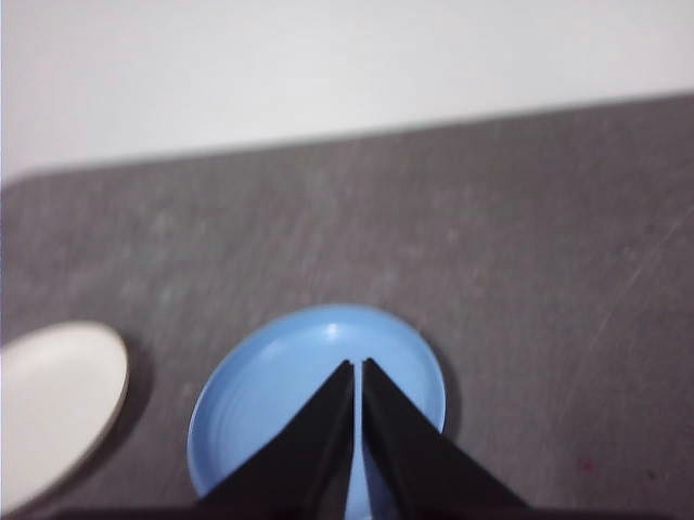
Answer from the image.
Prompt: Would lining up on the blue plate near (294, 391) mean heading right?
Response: No.

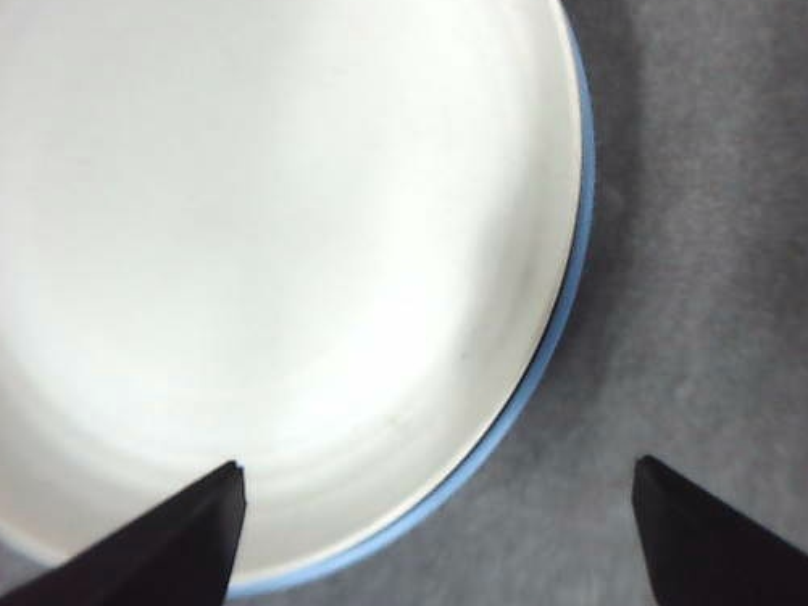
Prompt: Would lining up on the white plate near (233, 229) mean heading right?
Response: No.

